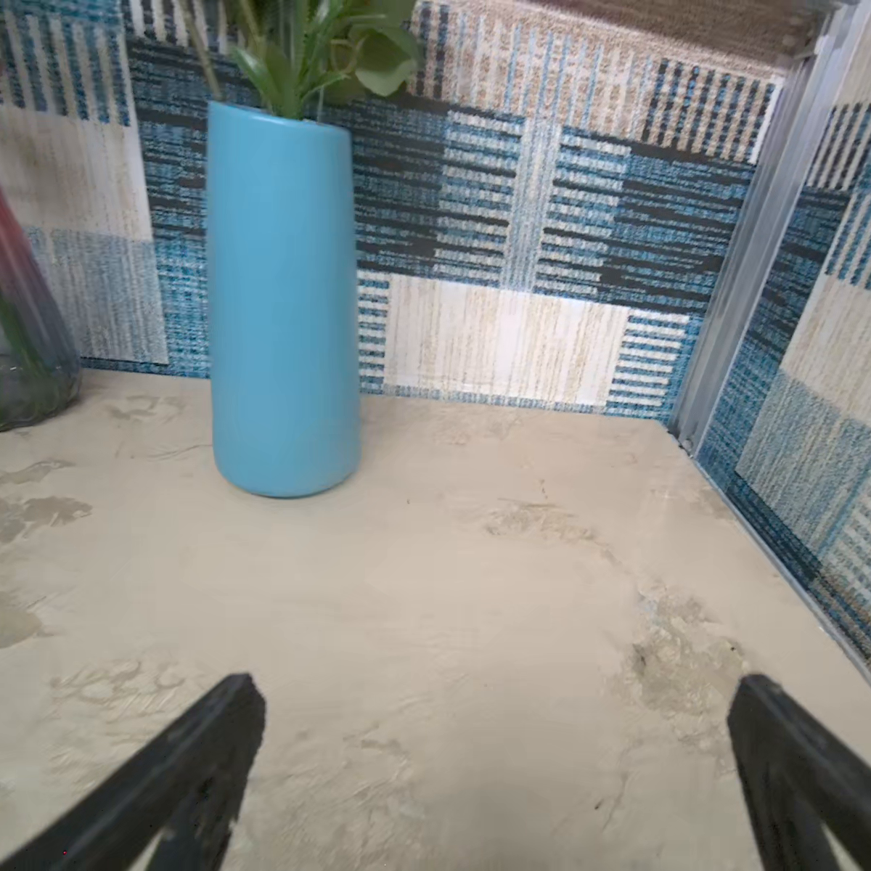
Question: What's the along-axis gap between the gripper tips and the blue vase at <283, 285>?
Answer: about 22.6 cm

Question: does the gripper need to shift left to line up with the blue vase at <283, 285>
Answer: yes

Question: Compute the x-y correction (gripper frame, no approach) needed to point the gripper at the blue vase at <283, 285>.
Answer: left by 11.8 cm, then up by 3.0 cm

